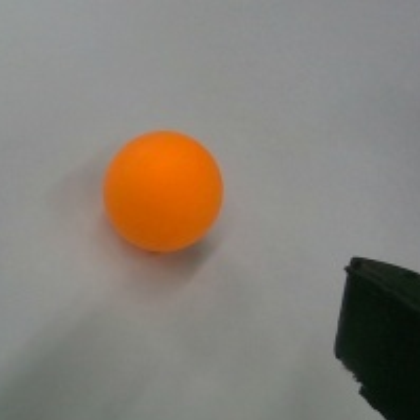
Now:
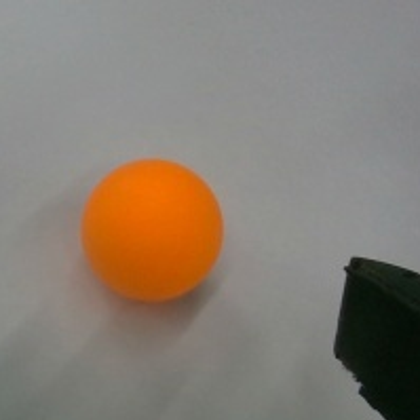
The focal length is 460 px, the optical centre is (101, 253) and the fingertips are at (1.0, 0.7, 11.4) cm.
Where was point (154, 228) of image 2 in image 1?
[166, 188]
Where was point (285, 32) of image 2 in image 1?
[284, 33]
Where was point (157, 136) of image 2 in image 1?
[165, 121]
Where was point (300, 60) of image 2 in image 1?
[296, 58]
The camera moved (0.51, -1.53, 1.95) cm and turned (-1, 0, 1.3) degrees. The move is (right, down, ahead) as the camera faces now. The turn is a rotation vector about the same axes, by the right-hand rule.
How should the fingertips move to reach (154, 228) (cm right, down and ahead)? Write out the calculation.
In image 1: (166, 188)
Lens distortion: small
With the camera's turn undone = (166, 188) rotated by (1, 0, -1.3) degrees = (165, 178)
Parallax in y = 178 - 228 = -50 px
Pixels from centre = 178 - 253 = -75 px
Depth = (focal length * move down - pixels from centre * move ahead) / parallax = (460 * (-1.53) - (-75) * 1.95) / (-50) = (-703.8 - (-146.25)) / (-50) = -557.55 / (-50) = 11.2 cm
Right of the camera = (x - centre x) * depth / focal length = (154 - 101) * 11.2 / 460 = 1.3 cm
Down from the camera = (y - centre y) * depth / focal length = (228 - 253) * 11.2 / 460 = -0.6 cm
Offset = (right, down, depth) - fingertips = (1.3, -0.6, 11.2) - (1.0, 0.7, 11.4) = (0.3, -1.3, -0.2) cm
Between the fingers? maybe
